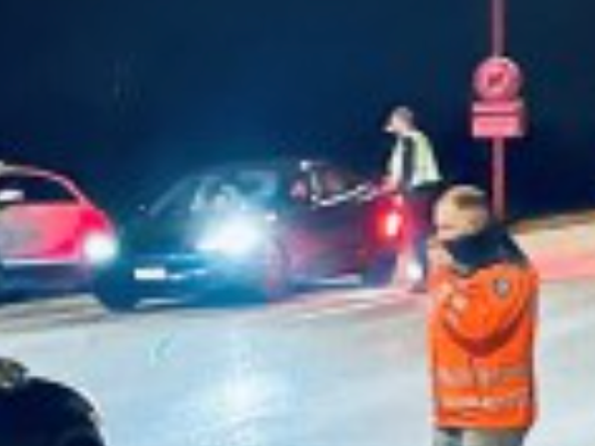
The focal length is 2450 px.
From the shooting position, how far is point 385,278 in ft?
86.7

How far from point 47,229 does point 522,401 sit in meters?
17.9

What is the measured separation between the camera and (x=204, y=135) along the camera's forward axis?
2254 inches

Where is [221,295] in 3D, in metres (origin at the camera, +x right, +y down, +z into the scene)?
(-0.78, 0.74, 25.20)

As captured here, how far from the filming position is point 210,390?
17041mm

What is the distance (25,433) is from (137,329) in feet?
42.8

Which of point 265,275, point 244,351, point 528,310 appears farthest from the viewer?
point 265,275

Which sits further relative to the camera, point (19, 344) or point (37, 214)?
point (37, 214)

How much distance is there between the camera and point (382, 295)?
25146mm

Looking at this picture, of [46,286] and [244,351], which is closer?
[244,351]

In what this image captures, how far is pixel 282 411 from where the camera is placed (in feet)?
51.6

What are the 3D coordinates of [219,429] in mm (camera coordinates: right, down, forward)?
(-472, 1254, 14937)

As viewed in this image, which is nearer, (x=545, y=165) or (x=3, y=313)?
(x=3, y=313)

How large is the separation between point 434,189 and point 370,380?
7.71m

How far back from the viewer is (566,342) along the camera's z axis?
776 inches

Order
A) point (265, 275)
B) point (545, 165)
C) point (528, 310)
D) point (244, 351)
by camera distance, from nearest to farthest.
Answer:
point (528, 310)
point (244, 351)
point (265, 275)
point (545, 165)

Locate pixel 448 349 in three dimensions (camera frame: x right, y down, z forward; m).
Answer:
(0.53, 0.45, 8.58)

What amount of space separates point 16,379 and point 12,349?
11138 millimetres

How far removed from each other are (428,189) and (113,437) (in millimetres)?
10561

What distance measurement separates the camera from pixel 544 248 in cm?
3273

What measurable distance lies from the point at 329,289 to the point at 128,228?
2507 millimetres

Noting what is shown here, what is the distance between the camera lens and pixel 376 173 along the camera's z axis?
30.1 meters

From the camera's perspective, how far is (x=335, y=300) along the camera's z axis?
2482 centimetres
